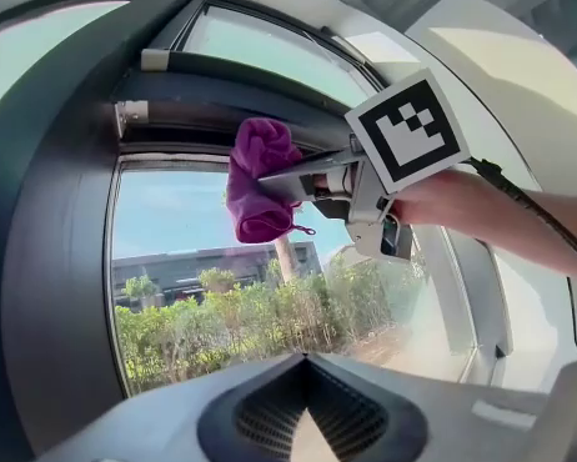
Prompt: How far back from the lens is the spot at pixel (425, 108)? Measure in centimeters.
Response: ~9.5 cm

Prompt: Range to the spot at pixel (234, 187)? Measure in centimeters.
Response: ~20.1 cm

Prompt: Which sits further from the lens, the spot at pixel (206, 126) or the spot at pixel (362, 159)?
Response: the spot at pixel (206, 126)

